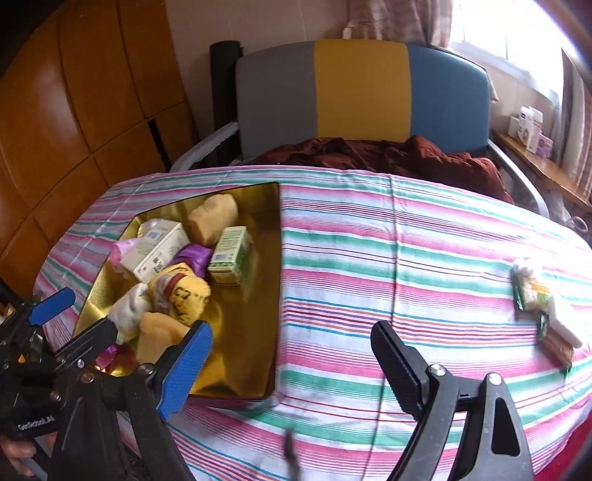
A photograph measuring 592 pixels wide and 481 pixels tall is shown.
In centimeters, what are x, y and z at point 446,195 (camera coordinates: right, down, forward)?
(29.3, -11.7, 34.5)

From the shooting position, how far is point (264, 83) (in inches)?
30.24

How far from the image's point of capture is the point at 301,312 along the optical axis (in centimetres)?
23.3

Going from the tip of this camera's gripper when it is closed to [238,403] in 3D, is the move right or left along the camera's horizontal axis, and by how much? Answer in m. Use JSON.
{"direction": "left", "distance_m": 0.041}

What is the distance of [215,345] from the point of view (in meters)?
0.22

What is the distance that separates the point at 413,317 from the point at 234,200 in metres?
0.29

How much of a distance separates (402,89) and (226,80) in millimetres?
815

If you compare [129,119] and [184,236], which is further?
[129,119]

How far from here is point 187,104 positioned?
1.10m

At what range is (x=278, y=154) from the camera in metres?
0.65

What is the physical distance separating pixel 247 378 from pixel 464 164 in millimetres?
603

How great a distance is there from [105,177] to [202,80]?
82.1 cm

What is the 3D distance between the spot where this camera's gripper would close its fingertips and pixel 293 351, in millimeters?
91

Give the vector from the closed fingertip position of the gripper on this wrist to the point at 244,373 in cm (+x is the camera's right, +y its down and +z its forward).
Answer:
(-4.5, 7.4, 6.6)

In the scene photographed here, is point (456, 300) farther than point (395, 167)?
No

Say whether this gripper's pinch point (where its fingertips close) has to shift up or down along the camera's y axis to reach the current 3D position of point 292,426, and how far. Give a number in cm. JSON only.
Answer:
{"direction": "down", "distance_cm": 10.6}

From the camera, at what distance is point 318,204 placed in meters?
0.35

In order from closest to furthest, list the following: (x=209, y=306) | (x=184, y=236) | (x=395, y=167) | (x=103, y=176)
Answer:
(x=209, y=306) → (x=184, y=236) → (x=395, y=167) → (x=103, y=176)

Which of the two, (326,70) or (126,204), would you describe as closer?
(126,204)

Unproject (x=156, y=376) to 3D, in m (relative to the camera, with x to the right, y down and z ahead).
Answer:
(-0.050, 0.044, 0.065)

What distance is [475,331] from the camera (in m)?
0.18

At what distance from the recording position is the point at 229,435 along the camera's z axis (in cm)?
15.1

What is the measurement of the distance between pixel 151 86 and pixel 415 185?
1.36 meters

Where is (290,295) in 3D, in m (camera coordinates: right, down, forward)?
(-0.001, 0.042, 0.248)

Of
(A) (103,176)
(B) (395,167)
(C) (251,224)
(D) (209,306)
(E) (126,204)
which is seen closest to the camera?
(D) (209,306)

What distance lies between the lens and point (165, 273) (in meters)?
0.21

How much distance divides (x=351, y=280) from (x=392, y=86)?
0.84 metres
